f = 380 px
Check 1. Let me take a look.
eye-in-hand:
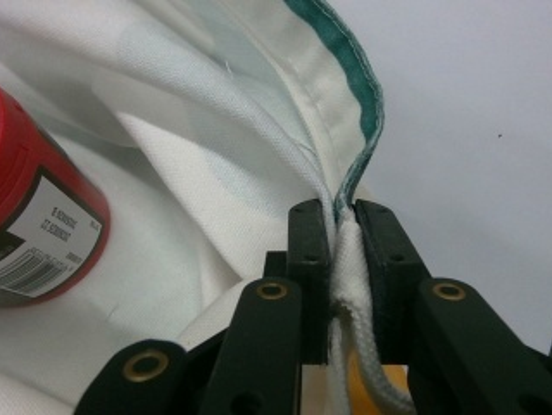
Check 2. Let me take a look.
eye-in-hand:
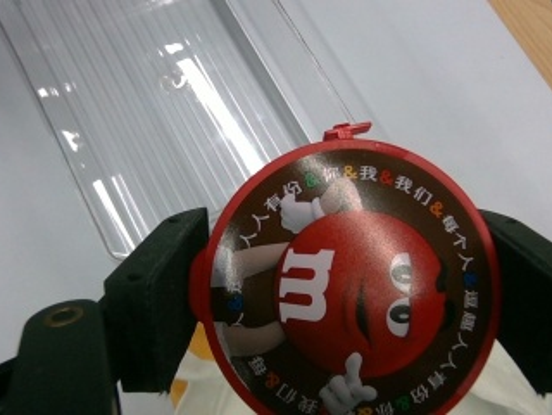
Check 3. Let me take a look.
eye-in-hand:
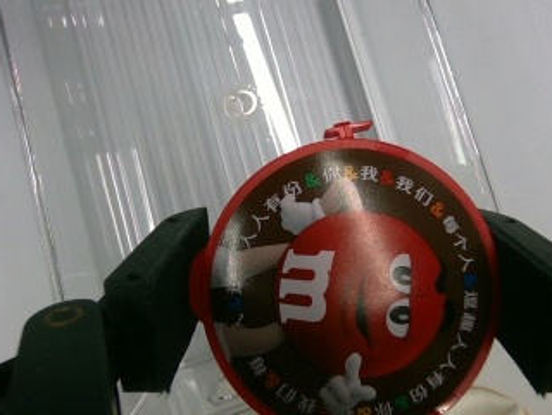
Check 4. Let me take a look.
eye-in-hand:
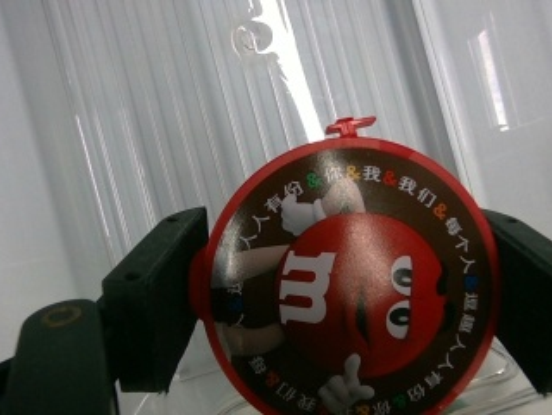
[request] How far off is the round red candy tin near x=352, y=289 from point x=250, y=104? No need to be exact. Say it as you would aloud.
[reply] Eleven centimetres
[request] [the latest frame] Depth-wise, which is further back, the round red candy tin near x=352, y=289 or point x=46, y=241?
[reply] Point x=46, y=241
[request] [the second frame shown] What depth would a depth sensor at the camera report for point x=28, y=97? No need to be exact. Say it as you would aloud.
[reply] Twenty-nine centimetres
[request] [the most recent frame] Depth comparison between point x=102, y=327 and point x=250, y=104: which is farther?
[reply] Point x=250, y=104
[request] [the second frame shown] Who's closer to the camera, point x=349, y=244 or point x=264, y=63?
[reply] Point x=349, y=244
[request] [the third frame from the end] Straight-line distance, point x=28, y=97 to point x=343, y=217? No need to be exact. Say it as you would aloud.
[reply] Thirty-one centimetres
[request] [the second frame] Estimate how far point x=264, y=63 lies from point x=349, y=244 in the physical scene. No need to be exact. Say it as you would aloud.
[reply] Twenty-eight centimetres
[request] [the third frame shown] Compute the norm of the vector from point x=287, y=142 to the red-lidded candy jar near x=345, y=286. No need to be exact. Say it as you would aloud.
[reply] Fifteen centimetres
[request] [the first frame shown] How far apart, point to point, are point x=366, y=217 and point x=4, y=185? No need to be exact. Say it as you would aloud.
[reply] Ten centimetres
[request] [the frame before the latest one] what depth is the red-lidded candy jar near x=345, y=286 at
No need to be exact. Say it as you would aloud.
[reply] Seven centimetres
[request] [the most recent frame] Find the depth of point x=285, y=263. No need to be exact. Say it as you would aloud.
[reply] Seven centimetres
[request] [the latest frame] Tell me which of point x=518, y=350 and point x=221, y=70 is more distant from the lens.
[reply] Point x=221, y=70
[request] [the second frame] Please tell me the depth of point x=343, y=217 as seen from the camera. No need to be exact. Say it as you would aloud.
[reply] Seven centimetres
